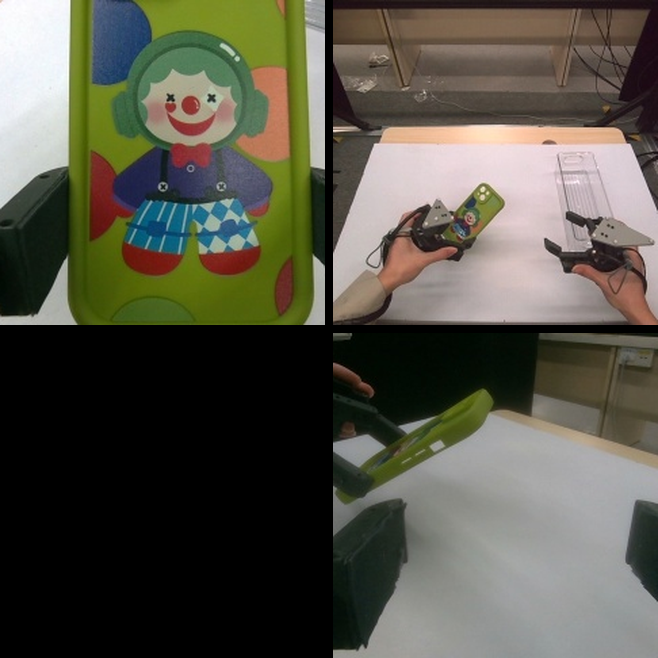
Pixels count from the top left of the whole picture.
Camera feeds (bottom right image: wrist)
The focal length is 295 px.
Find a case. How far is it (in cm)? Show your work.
Pixel: (428, 435)
Edge pixels: (371, 476), (492, 401)
Size in the image = √((492 − 371)² + (476 − 401)²) = 142 px
Real size ≈ 11.3 cm
Depth = focal length × real size ÷ size in the image = 295 × 11.3 ÷ 142 = 23.5 cm
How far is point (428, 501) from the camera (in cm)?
35.5
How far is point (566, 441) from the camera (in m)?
0.508
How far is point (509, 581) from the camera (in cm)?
24.8
